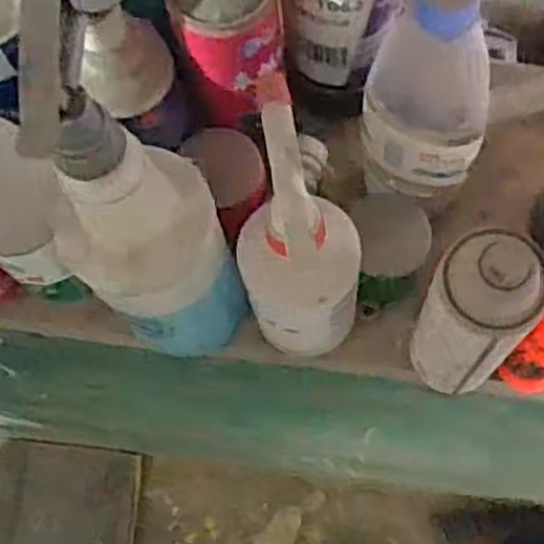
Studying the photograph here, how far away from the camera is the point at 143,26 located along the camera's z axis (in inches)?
19.65

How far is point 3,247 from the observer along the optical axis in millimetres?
465

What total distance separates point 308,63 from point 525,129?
195mm

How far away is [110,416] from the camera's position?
4.379 ft

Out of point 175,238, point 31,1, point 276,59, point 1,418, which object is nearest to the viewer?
point 31,1

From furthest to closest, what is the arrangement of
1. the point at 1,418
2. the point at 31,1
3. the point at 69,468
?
the point at 69,468, the point at 1,418, the point at 31,1

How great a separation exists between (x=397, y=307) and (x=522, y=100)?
0.21 metres

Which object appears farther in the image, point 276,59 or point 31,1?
point 276,59

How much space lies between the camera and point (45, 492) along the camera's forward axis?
1.62 metres

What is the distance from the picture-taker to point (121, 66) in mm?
492

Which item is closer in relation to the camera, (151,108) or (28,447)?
(151,108)

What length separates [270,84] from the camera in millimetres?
521

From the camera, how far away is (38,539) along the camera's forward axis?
1.62 meters

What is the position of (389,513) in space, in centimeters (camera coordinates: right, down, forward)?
(23.1, 47.6, 150.3)

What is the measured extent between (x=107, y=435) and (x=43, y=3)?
114.8cm

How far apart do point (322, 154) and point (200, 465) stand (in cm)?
107.4

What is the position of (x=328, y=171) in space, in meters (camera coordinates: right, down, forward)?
(0.044, -0.077, 0.606)

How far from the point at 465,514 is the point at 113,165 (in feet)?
4.36

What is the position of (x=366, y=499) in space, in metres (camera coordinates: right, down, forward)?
(0.185, 0.449, 1.508)

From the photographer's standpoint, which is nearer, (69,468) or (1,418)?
(1,418)

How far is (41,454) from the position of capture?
163.0cm

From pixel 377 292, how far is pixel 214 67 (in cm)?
18.6

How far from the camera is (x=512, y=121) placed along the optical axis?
0.63 metres
